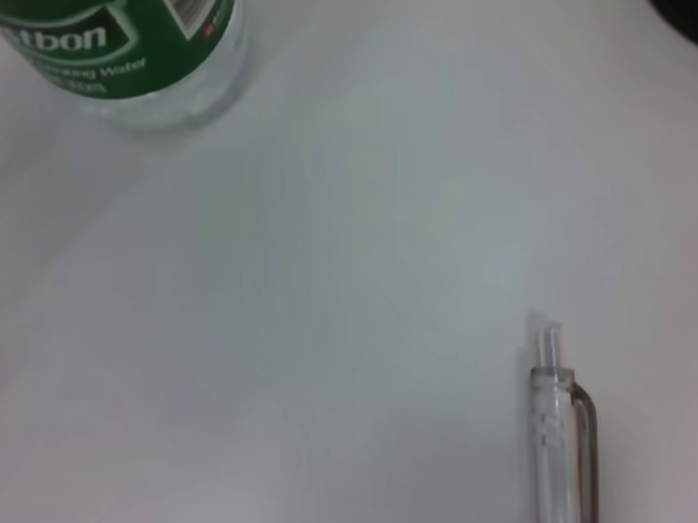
estimated depth of point (186, 105): 0.213 m
point (28, 522) depth from viewpoint: 0.205 m
depth reading for point (402, 149): 0.221 m
camera-to-point (333, 421) distance: 0.204 m
point (587, 184) z distance from camera: 0.213 m
camera range to point (551, 185): 0.214 m
distance from camera to point (676, 281): 0.204 m
